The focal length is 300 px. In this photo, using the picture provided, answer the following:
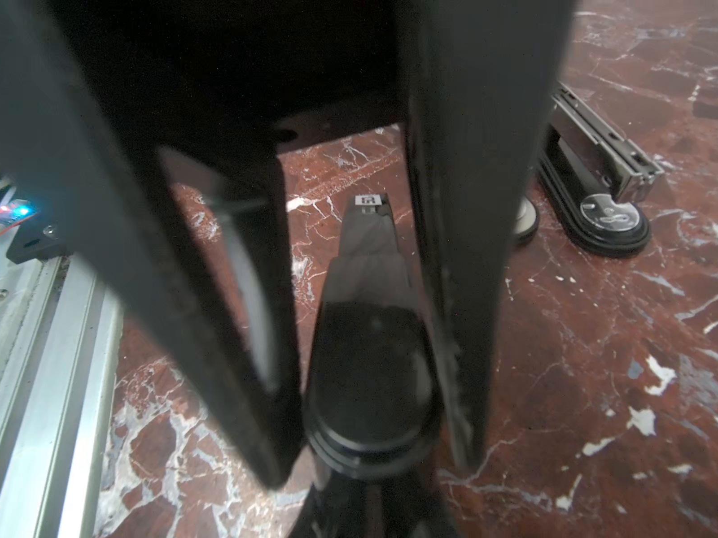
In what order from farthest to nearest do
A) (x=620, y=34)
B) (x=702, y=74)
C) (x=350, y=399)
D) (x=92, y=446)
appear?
1. (x=620, y=34)
2. (x=702, y=74)
3. (x=92, y=446)
4. (x=350, y=399)

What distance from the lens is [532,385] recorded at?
13.1 cm

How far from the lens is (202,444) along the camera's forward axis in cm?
13.9

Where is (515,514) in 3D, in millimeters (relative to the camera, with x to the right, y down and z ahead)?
(57, 83, 107)

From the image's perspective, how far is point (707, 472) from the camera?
10.4 centimetres

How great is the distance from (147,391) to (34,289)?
135 mm

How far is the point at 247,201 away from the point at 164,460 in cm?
12.6

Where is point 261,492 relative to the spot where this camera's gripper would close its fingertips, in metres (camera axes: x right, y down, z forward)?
(-0.042, 0.034, 0.030)

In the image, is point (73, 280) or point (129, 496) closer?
point (129, 496)

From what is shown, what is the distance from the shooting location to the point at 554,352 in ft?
0.45

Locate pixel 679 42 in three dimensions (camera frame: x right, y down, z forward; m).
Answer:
(0.319, -0.211, 0.290)

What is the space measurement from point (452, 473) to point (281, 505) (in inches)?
2.69

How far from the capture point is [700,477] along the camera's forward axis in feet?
0.34

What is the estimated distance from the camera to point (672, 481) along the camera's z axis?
10.5 cm

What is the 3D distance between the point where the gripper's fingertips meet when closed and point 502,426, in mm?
65

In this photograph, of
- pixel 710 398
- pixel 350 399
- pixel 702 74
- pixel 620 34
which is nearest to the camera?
pixel 350 399

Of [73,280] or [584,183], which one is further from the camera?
[73,280]

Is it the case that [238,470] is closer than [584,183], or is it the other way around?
[238,470]

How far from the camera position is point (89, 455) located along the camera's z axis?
14.4 cm

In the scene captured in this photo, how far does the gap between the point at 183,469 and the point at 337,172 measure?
19.9cm

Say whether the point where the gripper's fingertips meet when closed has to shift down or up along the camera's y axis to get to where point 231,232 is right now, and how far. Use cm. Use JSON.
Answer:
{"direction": "up", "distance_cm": 6.0}

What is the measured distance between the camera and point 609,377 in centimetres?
12.8

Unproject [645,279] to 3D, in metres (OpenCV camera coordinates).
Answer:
(0.149, 0.005, 0.151)

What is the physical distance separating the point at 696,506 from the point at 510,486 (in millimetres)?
61

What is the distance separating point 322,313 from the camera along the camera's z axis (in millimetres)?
75

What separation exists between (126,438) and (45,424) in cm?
4.8

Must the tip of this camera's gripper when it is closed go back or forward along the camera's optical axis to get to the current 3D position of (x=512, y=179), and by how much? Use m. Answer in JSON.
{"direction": "back", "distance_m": 0.060}
